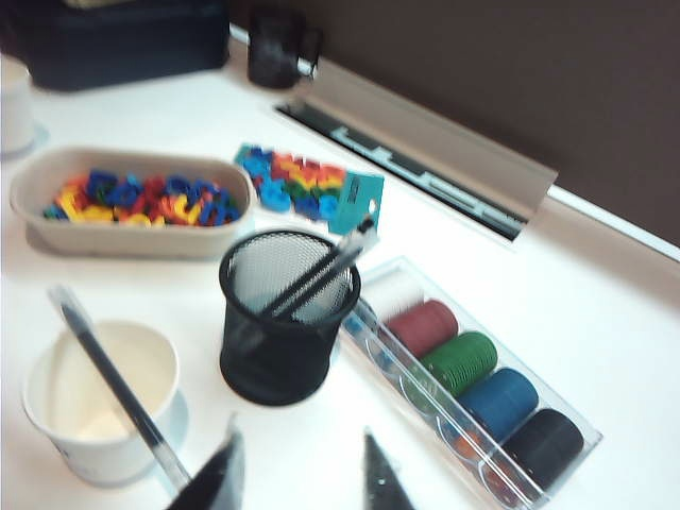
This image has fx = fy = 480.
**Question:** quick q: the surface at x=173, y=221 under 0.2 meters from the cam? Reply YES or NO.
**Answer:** NO

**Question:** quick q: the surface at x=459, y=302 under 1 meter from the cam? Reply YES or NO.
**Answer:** YES

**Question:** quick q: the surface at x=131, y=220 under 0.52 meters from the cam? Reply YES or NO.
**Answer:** YES

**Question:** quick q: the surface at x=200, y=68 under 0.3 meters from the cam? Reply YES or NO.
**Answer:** NO

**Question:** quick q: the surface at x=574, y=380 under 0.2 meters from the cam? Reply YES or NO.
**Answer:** NO

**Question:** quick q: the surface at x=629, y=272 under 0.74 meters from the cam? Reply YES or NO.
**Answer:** YES

